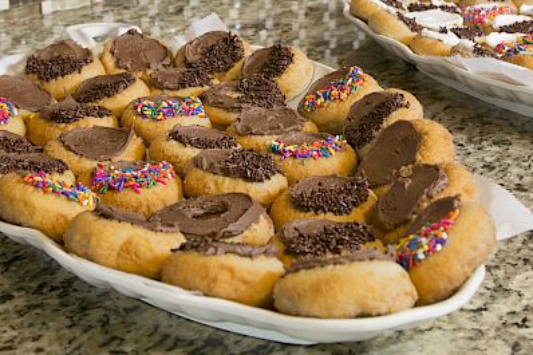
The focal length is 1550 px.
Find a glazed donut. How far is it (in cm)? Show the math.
Pixel: (339, 272)
Edges: (285, 256), (415, 294)
Span in pixels = √((415 - 285)² + (294 - 256)²) = 135 px
Actual span ≈ 7.7 cm
Distance = focal length × actual span / span in pixels = 1550 × 7.7 / 135 = 88.4 cm
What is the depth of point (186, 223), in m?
0.979
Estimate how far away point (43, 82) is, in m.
1.287
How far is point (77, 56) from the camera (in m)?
1.324
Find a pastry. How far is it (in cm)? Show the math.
Pixel: (122, 240)
Edges: (66, 231), (178, 247)
Span in pixels = √((178 - 66)² + (247 - 231)²) = 113 px
Actual span ≈ 6.9 cm
Distance = focal length × actual span / span in pixels = 1550 × 6.9 / 113 = 94.6 cm
